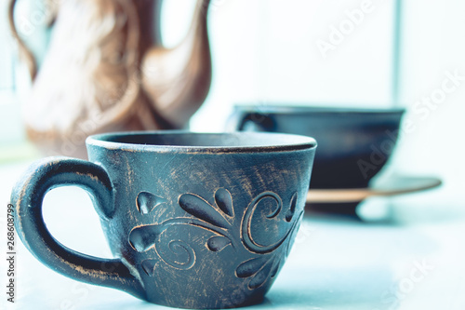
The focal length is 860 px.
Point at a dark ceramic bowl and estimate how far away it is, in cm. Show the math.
Location: (333, 137)
Endpoints: (232, 114), (391, 152)
Span in the image = sqrt((391 - 232)^2 + (152 - 114)^2) = 163 px
Actual span: about 9.7 cm
Distance from the camera = focal length * actual span / span in the image = 860 * 9.7 / 163 = 51.2 cm
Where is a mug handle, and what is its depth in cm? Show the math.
Location: (45, 239)
Endpoints: (33, 163), (139, 297)
Span in the image = sqrt((139 - 33)^2 + (297 - 163)^2) = 171 px
Actual span: about 6.5 cm
Distance from the camera = focal length * actual span / span in the image = 860 * 6.5 / 171 = 32.7 cm
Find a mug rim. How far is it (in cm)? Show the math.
Location: (177, 148)
Endpoints: (86, 141), (316, 142)
Span in the image = sqrt((316 - 86)^2 + (142 - 141)^2) = 230 px
Actual span: about 9.2 cm
Distance from the camera = focal length * actual span / span in the image = 860 * 9.2 / 230 = 34.4 cm
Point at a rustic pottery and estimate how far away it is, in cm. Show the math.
Location: (179, 211)
Endpoints: (15, 222), (302, 208)
Span in the image = sqrt((302 - 15)^2 + (222 - 208)^2) = 287 px
Actual span: about 11.1 cm
Distance from the camera = focal length * actual span / span in the image = 860 * 11.1 / 287 = 33.3 cm
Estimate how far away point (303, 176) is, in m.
0.347
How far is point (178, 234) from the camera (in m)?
0.330
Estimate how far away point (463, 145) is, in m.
0.711
